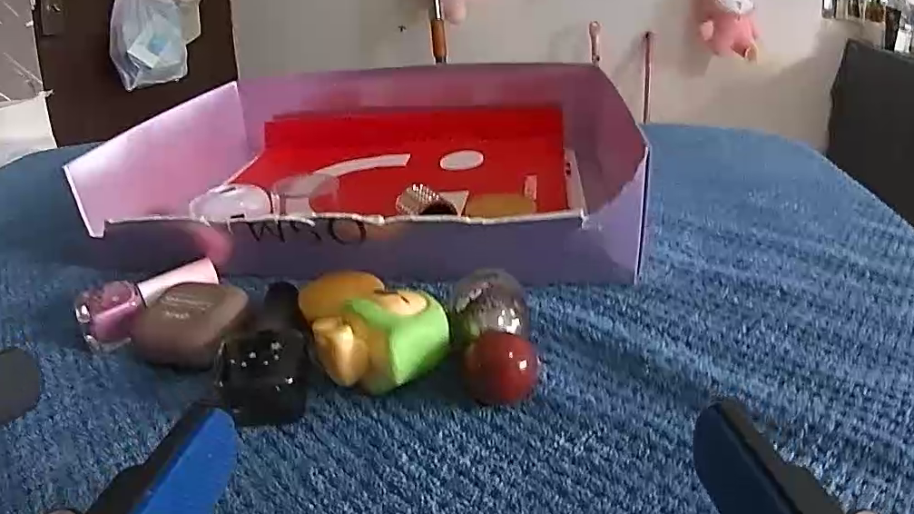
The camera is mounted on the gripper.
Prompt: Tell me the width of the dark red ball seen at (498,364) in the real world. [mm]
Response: About 26 mm across.

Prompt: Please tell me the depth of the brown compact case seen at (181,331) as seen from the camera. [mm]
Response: It's roughly 208 mm from the lens.

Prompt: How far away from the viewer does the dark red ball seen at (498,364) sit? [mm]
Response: Around 183 mm.

